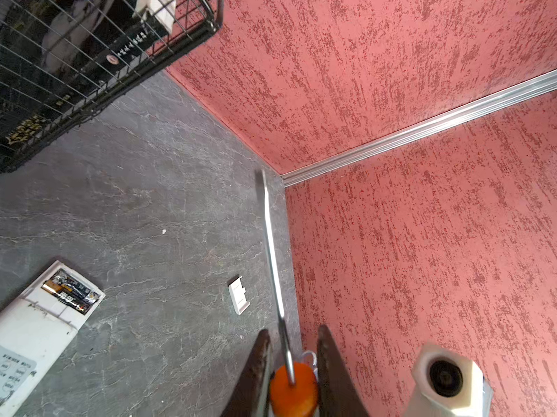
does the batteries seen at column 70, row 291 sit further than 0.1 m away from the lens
yes
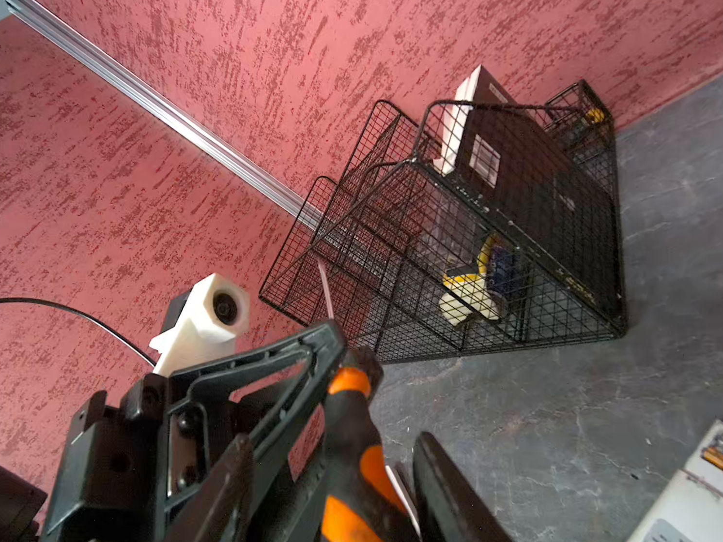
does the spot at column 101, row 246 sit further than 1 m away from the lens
no
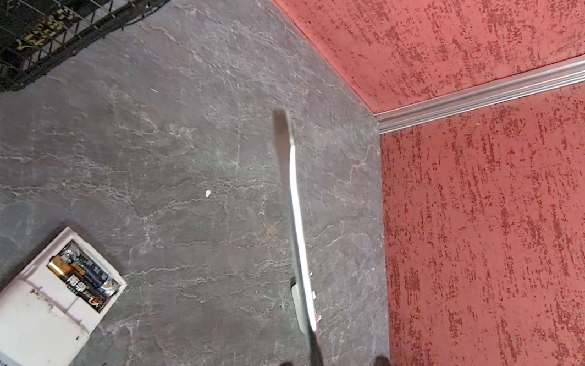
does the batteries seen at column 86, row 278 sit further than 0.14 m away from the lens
yes
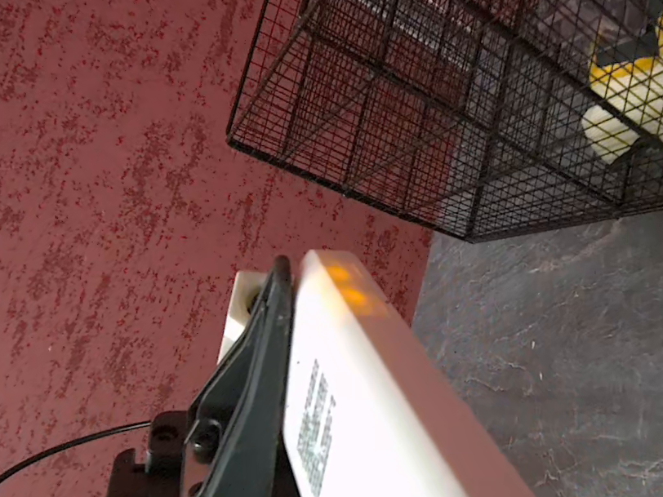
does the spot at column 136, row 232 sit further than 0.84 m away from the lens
no
